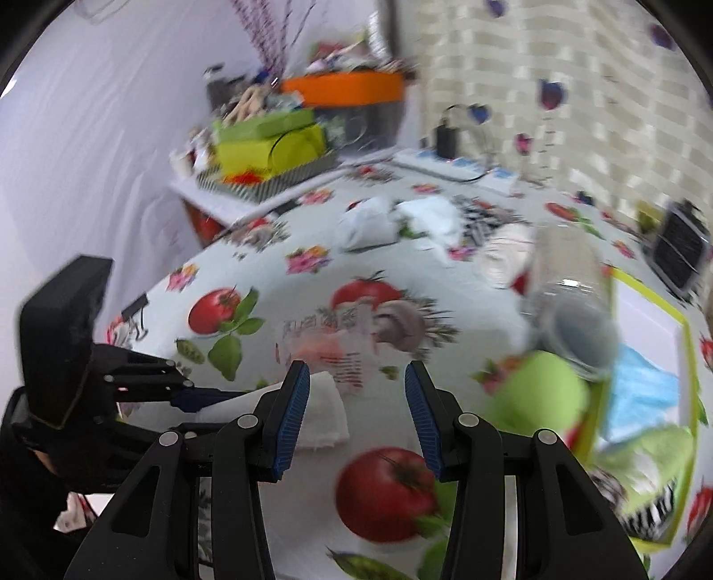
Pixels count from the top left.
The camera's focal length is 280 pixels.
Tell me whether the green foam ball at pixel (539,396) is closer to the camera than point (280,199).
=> Yep.
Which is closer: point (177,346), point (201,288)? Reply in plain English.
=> That would be point (177,346).
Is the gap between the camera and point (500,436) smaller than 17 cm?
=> Yep.
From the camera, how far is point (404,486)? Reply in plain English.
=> That's 14.2 cm.
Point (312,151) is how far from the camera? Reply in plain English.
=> Its depth is about 52.5 cm.
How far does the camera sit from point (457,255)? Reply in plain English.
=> It's roughly 29.4 cm from the lens.
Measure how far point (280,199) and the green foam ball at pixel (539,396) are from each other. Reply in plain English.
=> Around 47.3 cm, point to point.
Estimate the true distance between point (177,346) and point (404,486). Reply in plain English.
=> approx 24.7 cm
